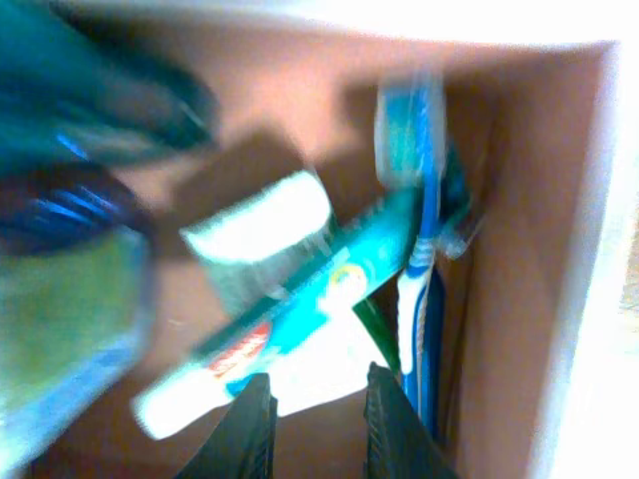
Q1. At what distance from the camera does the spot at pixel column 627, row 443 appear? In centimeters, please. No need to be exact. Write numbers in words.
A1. Twenty centimetres

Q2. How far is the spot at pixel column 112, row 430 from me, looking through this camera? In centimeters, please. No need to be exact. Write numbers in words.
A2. Twenty-one centimetres

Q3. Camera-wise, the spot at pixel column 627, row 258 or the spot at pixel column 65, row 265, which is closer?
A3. The spot at pixel column 65, row 265

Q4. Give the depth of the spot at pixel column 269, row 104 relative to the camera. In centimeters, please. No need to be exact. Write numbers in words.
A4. Eighteen centimetres

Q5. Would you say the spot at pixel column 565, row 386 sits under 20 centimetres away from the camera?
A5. Yes

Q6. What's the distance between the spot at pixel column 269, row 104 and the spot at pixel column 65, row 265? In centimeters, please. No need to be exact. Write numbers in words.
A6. Ten centimetres

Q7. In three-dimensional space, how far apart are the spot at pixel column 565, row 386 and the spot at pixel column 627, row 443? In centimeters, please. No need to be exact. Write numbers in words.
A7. Fourteen centimetres

